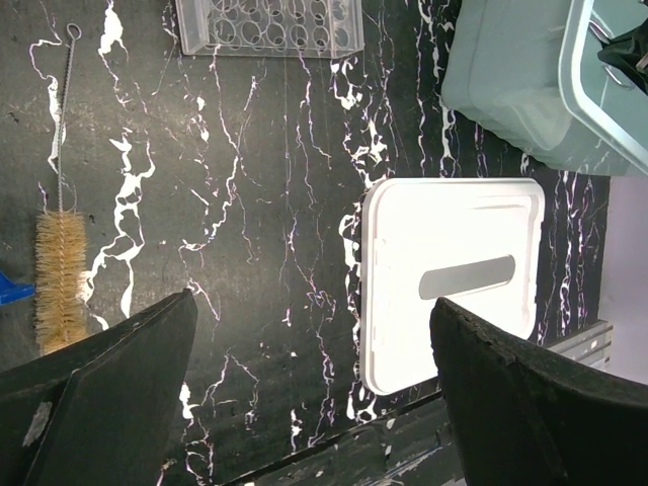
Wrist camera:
[request] How far away does the tan-bristled brush sit from the point where this was shot, in inches? Use a full sentence.
[reply] The estimated depth of the tan-bristled brush from the camera is 10.1 in.
[request] Measure the sideways offset of the tan-bristled brush from the jaws. Answer in inches. Use a full sentence.
[reply] The left/right displacement of the tan-bristled brush relative to the tool tip is 5.8 in to the left.
